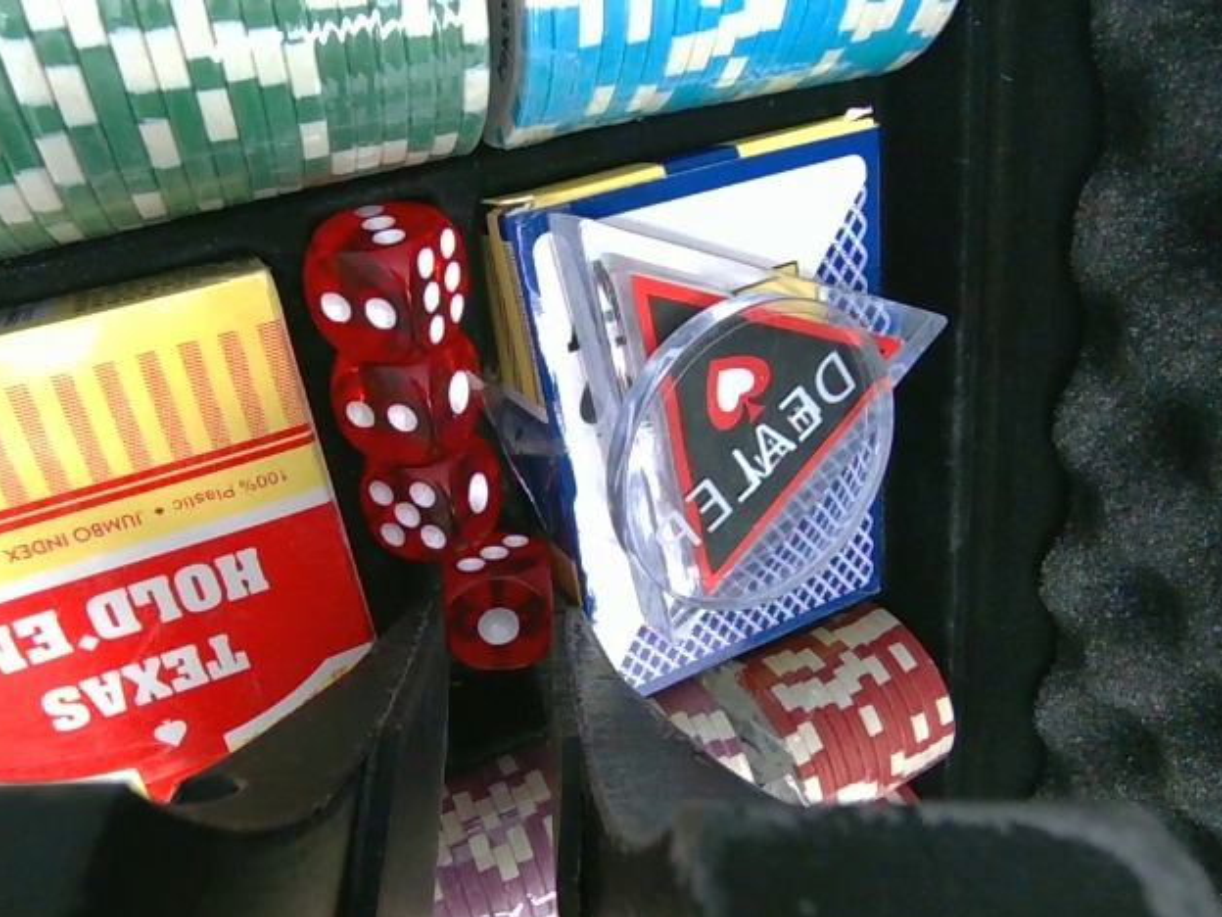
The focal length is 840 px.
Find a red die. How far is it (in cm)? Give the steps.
Position in the image: (382, 255)
Edge pixels: (304, 282), (467, 282)
Apparent size = 467 - 304 = 163 px
True size ~ 2.2 cm
Depth = focal length * true size / apparent size = 840 * 2.2 / 163 = 11.3 cm
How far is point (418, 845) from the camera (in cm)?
8.9
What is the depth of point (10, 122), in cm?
8.2
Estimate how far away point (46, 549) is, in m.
0.109
